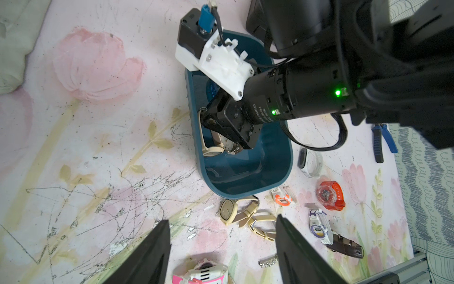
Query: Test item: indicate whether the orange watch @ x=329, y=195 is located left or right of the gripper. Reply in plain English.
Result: To reach the orange watch @ x=329, y=195, the hand has to go right.
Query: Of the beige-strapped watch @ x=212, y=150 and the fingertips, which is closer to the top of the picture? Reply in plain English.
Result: The beige-strapped watch @ x=212, y=150 is nearer the top of the picture than the fingertips.
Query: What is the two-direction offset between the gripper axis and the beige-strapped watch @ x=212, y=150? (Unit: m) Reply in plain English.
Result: In the gripper's own frame, pointing the fingers straight at the beige-strapped watch @ x=212, y=150 calls for a shift of 0.018 m to the left and 0.039 m down.
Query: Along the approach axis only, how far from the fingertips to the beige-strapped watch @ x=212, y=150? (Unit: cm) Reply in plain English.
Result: The forward distance from the fingertips along the approach axis to the beige-strapped watch @ x=212, y=150 is 14.9 cm.
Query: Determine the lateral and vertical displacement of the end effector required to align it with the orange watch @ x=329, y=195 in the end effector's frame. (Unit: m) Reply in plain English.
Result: The alignment correction needed for the orange watch @ x=329, y=195 in the gripper frame is 0.231 m to the right and 0.173 m down.
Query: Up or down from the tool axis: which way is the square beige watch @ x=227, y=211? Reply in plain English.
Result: In the end effector's frame, pointing straight at the square beige watch @ x=227, y=211 requires the gripper to move down.
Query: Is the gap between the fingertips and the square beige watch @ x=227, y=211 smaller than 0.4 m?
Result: yes
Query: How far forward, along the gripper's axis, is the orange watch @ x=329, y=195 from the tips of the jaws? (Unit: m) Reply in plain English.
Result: To be level with the orange watch @ x=329, y=195, the gripper must still advance 0.194 m.
